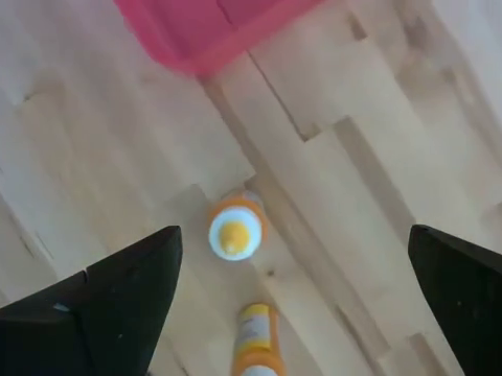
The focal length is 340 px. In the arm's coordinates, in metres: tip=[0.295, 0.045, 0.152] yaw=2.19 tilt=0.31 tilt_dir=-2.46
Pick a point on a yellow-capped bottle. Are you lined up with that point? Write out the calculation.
Yellow-capped bottle: at (234, 232)
Spot straight below the gripper: (289, 200)
Offset right in the picture ≈ -0.031 m
Offset up in the picture ≈ -0.007 m
Picture right, in the arm's axes = (cos(yaw), sin(yaw)) = (cos(2.19), sin(2.19)) = (-0.580, 0.814)
Picture up, in the arm's axes = (-sin(yaw), cos(yaw)) = (-0.814, -0.580)
Move = offset right × picture right + offset up × picture up = -0.031 × (-0.580, 0.814) + (-0.007) × (-0.814, -0.580) = (0.024, -0.021) m
Goal = tip + move = (0.295, 0.045) + (0.024, -0.021) = (0.319, 0.024) m
Distance to move = √(0.024² + (-0.021)²) = 0.032 m
Lined up (within 0.02 m)? 0.032 ≥ 0.02, so no
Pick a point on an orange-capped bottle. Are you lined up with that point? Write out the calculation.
Orange-capped bottle: at (252, 334)
Spot straight below the gripper: (289, 200)
Offset right in the picture ≈ -0.026 m
Offset up in the picture ≈ -0.085 m
Picture right, in the arm's axes = (cos(yaw), sin(yaw)) = (cos(2.19), sin(2.19)) = (-0.580, 0.814)
Picture up, in the arm's axes = (-sin(yaw), cos(yaw)) = (-0.814, -0.580)
Move = offset right × picture right + offset up × picture up = -0.026 × (-0.580, 0.814) + (-0.085) × (-0.814, -0.580) = (0.084, 0.028) m
Goal = tip + move = (0.295, 0.045) + (0.084, 0.028) = (0.379, 0.073) m
Distance to move = √(0.084² + 0.028²) = 0.089 m
Lined up (within 0.02 m)? 0.089 ≥ 0.02, so no
